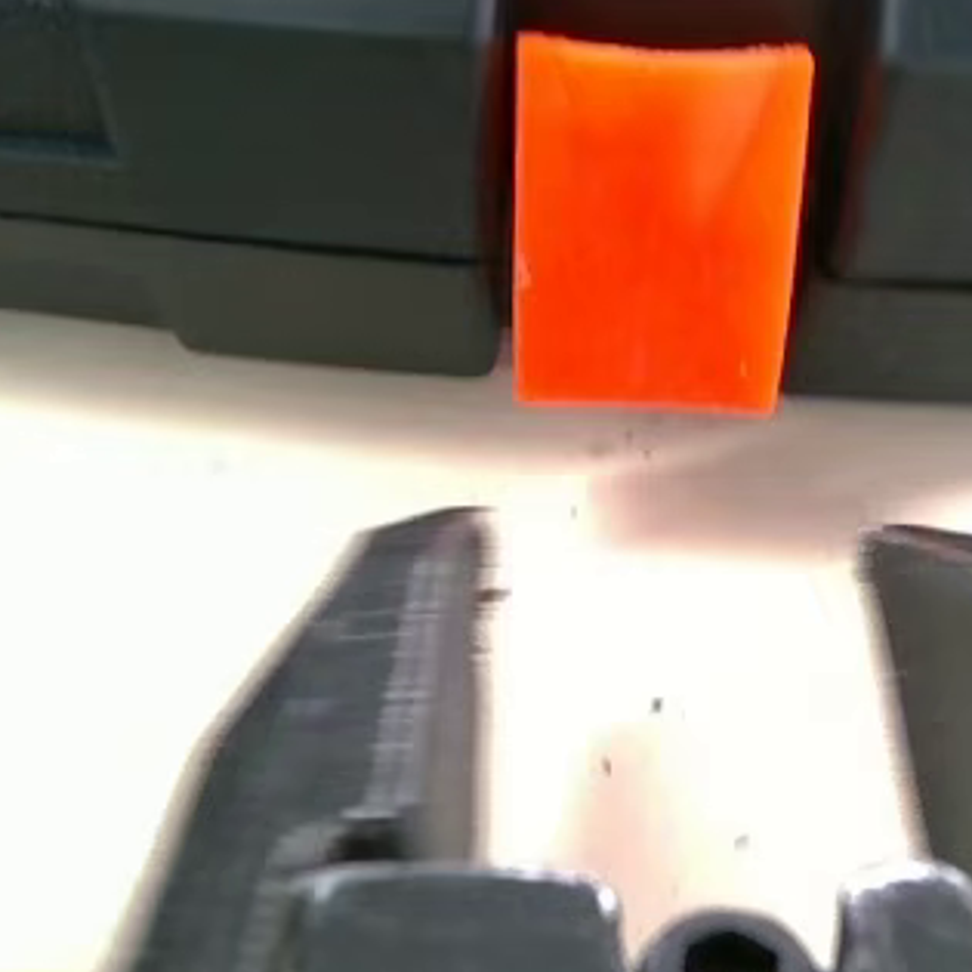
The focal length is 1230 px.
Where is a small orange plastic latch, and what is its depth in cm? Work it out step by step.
Pixel: (655, 155)
Opposite edges: (649, 405), (666, 53)
Size in pixels = √((666 - 649)² + (405 - 53)²) = 352 px
Actual size ≈ 3.4 cm
Depth = focal length · actual size / size in pixels = 1230 · 3.4 / 352 = 11.9 cm
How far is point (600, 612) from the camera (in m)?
0.14
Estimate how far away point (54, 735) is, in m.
0.13
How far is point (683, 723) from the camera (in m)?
0.14
